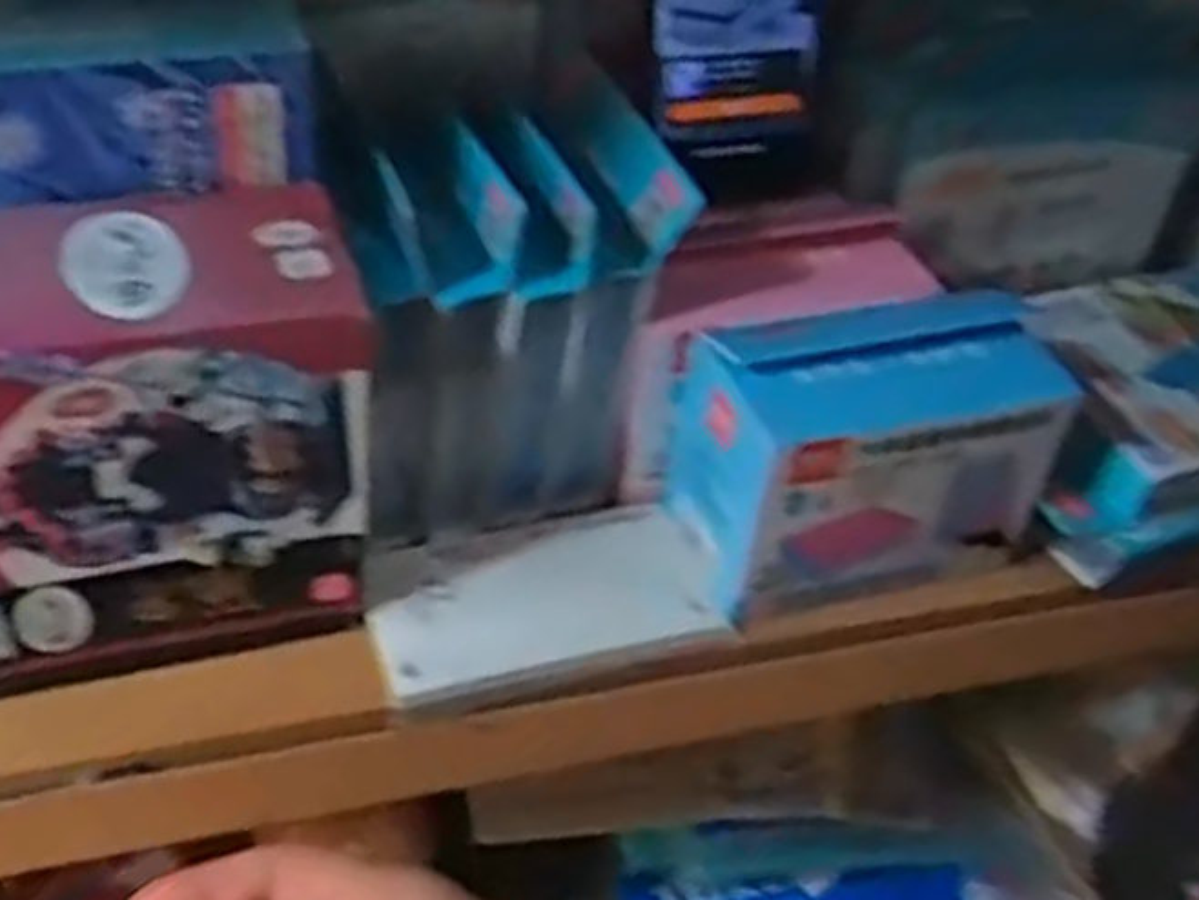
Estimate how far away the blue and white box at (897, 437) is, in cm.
52.8
